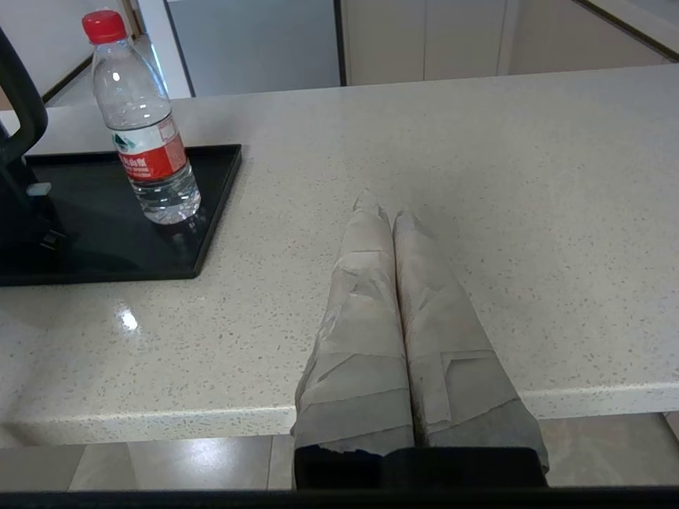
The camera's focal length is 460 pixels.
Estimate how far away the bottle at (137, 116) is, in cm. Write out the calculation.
Physical size ≈ 5.9 cm
Opposite edges: (108, 127), (170, 105)
Apparent size = √((170 − 108)² + (127 − 105)²) = 66 px
Distance = focal length × physical size ÷ apparent size = 460 × 5.9 ÷ 66 = 41.1 cm
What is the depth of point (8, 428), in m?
0.330
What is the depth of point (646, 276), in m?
0.388
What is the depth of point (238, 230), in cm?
47.3
